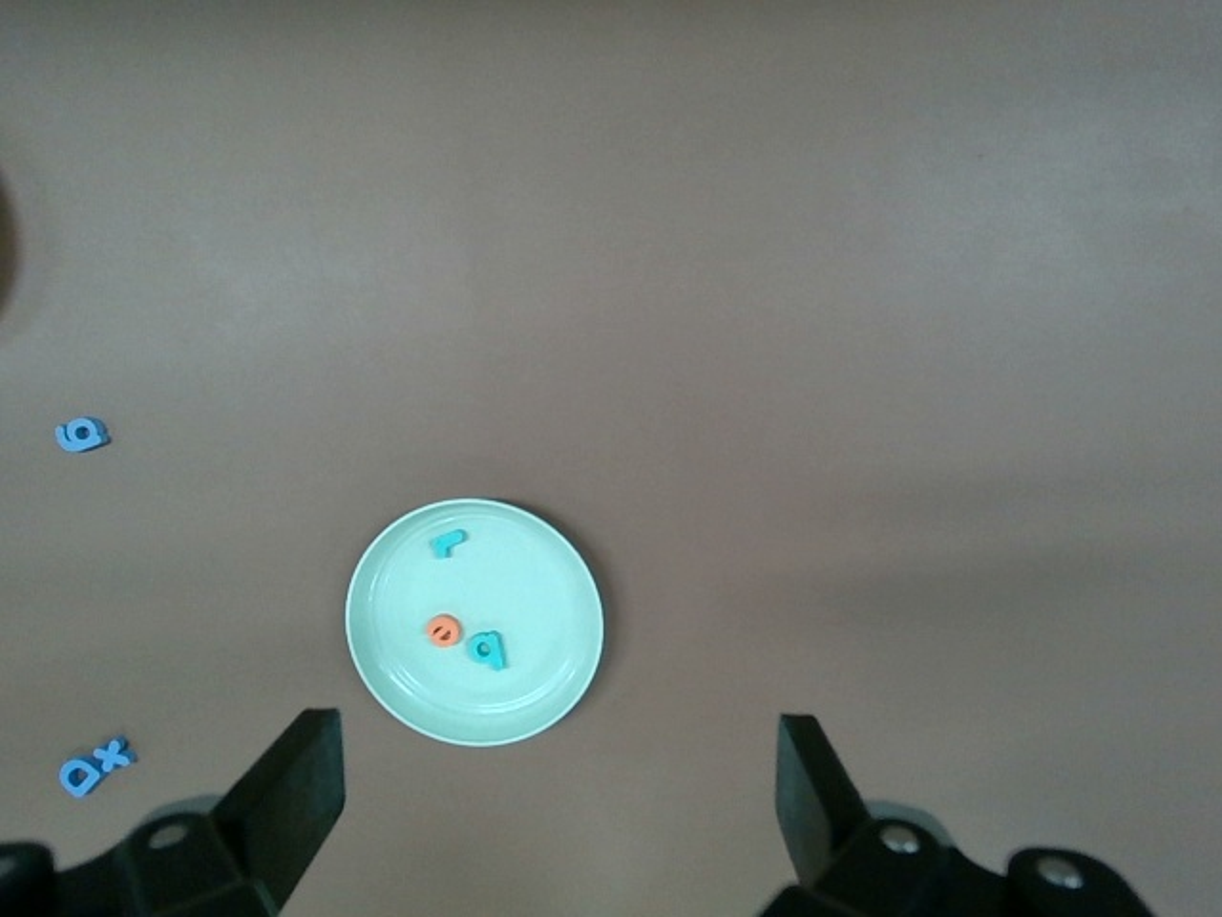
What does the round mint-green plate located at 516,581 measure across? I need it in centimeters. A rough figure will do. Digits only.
20
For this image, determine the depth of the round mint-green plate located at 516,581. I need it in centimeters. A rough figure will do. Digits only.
58
